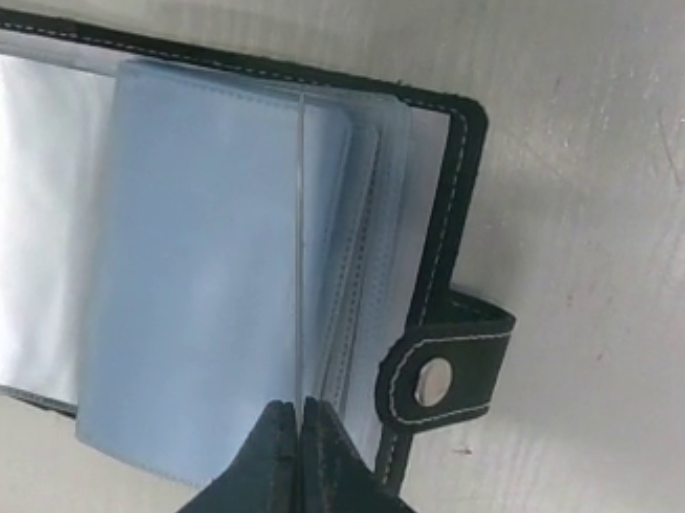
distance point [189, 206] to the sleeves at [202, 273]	1.4 cm
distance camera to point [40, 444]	23.3 cm
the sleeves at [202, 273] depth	16.9 cm
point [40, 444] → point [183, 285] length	9.6 cm
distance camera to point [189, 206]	16.7 cm
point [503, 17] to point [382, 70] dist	2.7 cm
